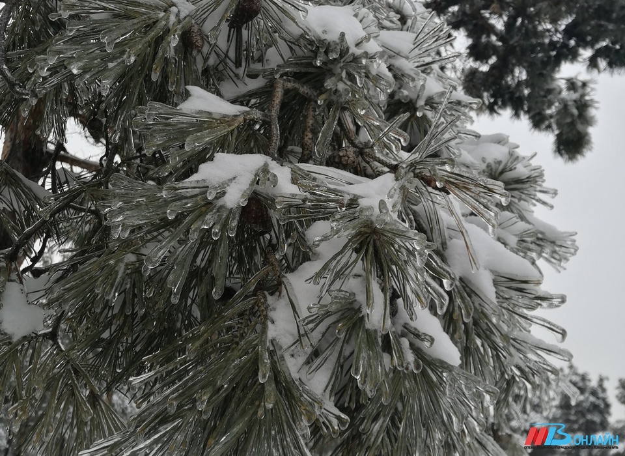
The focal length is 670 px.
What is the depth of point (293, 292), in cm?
68.1
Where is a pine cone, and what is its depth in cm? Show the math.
Location: (256, 215)
Opposite edges: (247, 200), (267, 232)
Size in the image = √((267 - 247)² + (232 - 200)²) = 38 px
True size ≈ 3.8 cm
Depth = focal length · true size / size in the image = 670 · 3.8 / 38 = 67.0 cm
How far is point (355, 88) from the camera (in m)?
0.812
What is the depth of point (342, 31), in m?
0.798
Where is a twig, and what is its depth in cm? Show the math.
Location: (39, 226)
Opposite edges: (8, 255), (99, 180)
Size in the image = √((99 - 8)² + (255 - 180)²) = 118 px
True size ≈ 14.6 cm
Depth = focal length · true size / size in the image = 670 · 14.6 / 118 = 82.9 cm
